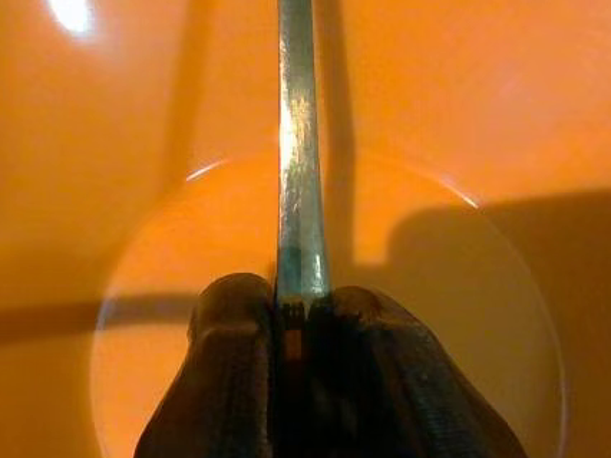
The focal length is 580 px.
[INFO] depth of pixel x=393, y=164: 0.126 m
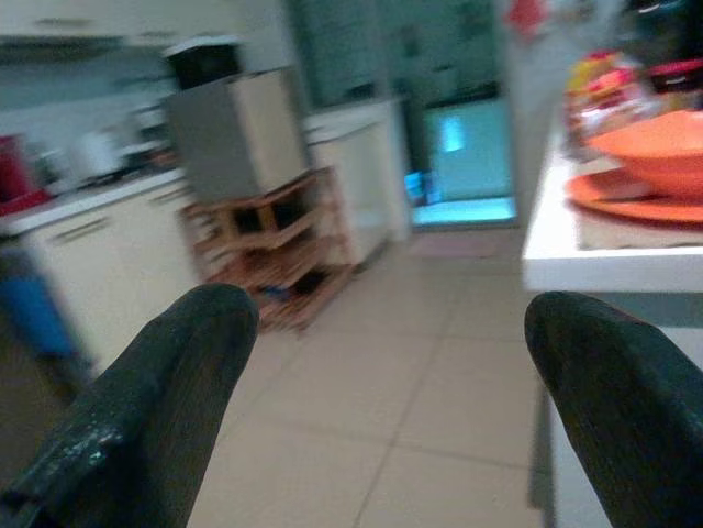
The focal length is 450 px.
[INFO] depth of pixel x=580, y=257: 0.369 m
